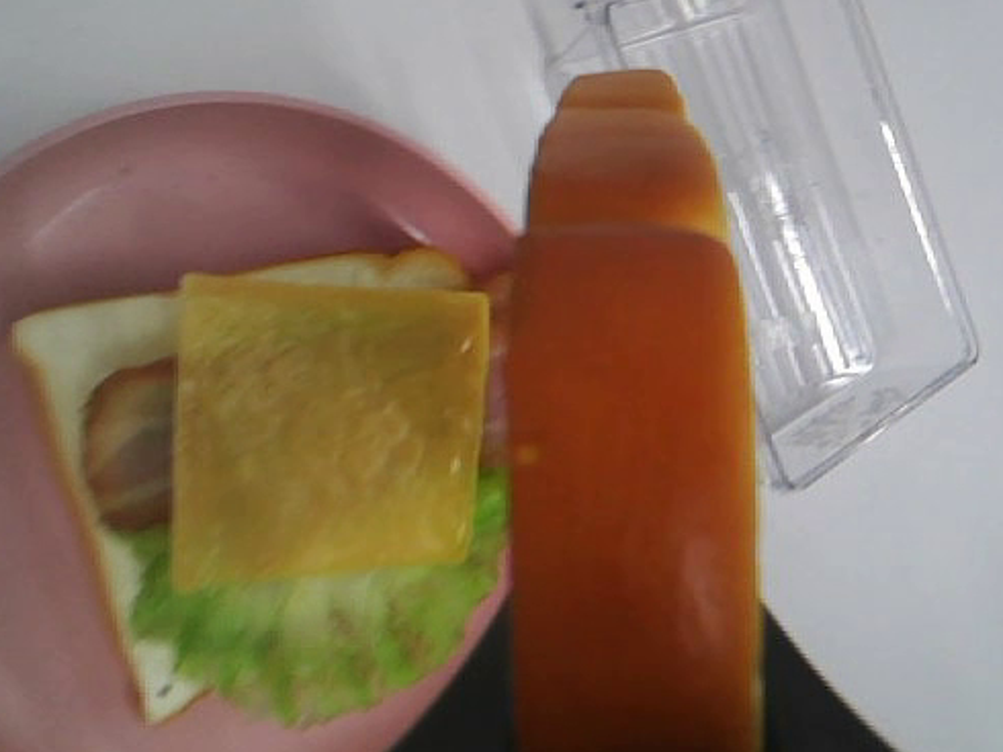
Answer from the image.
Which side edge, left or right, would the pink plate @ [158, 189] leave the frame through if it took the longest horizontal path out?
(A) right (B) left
A
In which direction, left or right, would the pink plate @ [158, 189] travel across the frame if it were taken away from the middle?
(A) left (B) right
A
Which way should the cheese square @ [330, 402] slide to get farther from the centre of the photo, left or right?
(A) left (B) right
A
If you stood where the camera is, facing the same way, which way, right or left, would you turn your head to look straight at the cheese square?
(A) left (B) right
A
